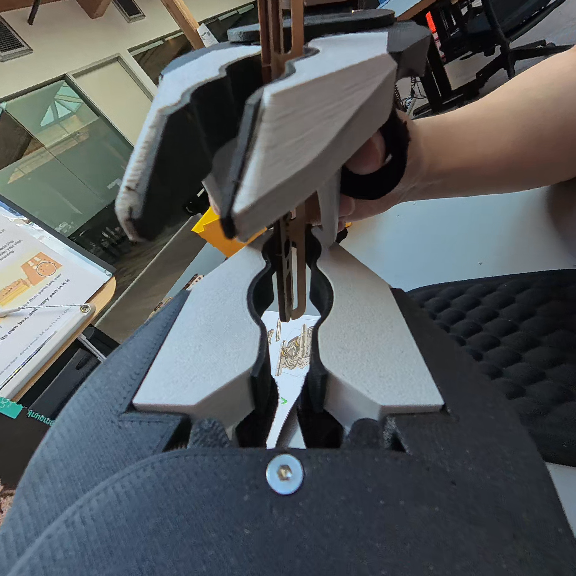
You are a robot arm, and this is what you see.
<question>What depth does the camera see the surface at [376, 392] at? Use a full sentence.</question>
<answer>Looking through the camera, the surface at [376, 392] is about 2.7 in away.</answer>
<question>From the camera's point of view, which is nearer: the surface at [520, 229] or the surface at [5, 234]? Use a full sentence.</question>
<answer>The nearer to the camera, of the surface at [520, 229] and the surface at [5, 234], is the surface at [520, 229].</answer>
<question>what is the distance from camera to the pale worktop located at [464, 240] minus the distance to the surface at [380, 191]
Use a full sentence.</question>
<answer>Measured from the camera, the pale worktop located at [464, 240] sits behind the surface at [380, 191] by 7.4 in.</answer>
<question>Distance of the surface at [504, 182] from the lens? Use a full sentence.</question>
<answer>The surface at [504, 182] has a depth from the camera of 9.5 in.</answer>
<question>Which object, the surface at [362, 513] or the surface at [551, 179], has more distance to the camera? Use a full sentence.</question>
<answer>From the camera's viewpoint, the farther of the surface at [362, 513] and the surface at [551, 179] is the surface at [551, 179].</answer>
